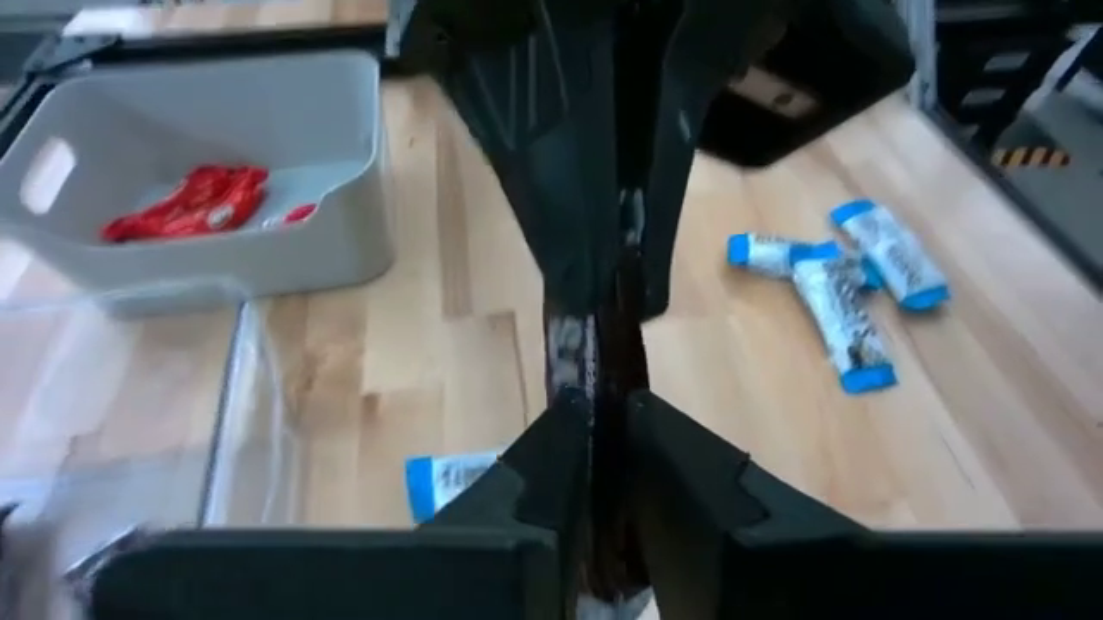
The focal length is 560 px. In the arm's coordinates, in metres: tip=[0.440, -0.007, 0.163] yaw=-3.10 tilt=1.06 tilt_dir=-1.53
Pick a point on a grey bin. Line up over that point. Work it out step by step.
Grey bin: pixel (278, 112)
Going straight down, the gripper lands at: (608, 412)
Error right in the picture ≈ -0.200 m
Error up in the picture ≈ 0.296 m
Picture right, in the arm's axes = (cos(yaw), sin(yaw)) = (cos(-3.10), sin(-3.10)) = (-0.999, -0.042)
Picture up, in the arm's axes = (-sin(yaw), cos(yaw)) = (0.042, -0.999)
Move = error right × picture right + error up × picture up = -0.200 × (-0.999, -0.042) + 0.296 × (0.042, -0.999) = (0.212, -0.287) m
New position = tip + move = (0.440, -0.007) + (0.212, -0.287) = (0.652, -0.294) m
Distance to move = √(0.212² + (-0.287)²) = 0.357 m
Lined up already (within 0.02 m)? 0.357 ≥ 0.02, so no
